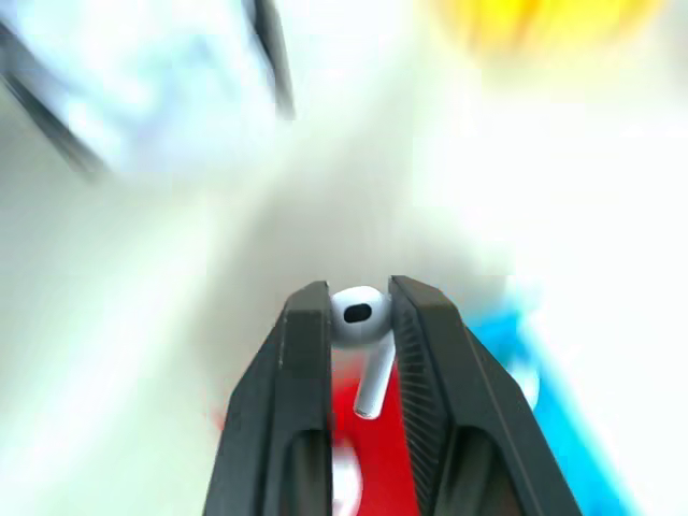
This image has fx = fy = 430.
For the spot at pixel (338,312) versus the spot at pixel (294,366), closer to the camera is the spot at pixel (294,366).
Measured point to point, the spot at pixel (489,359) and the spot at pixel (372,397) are 46 mm apart.
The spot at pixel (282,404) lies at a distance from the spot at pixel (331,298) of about 36 mm.
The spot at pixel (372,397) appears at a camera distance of 108 mm.
